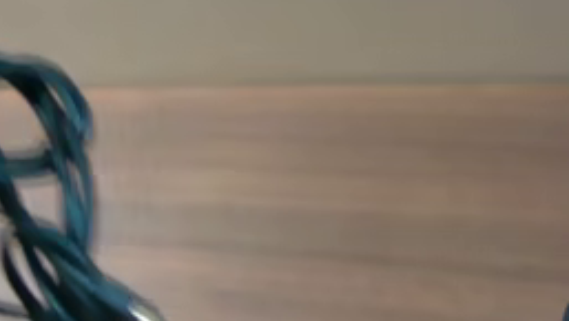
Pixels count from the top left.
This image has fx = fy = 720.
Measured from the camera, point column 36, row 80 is 0.31 m away.
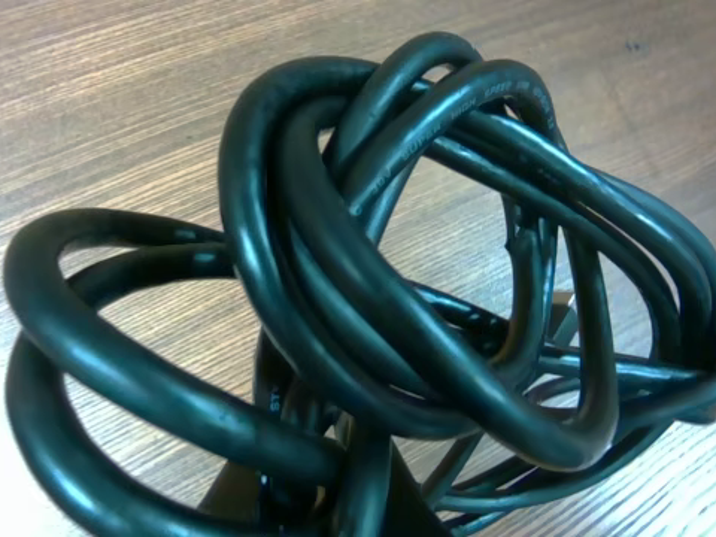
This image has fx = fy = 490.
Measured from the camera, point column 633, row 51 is 0.38 m away.
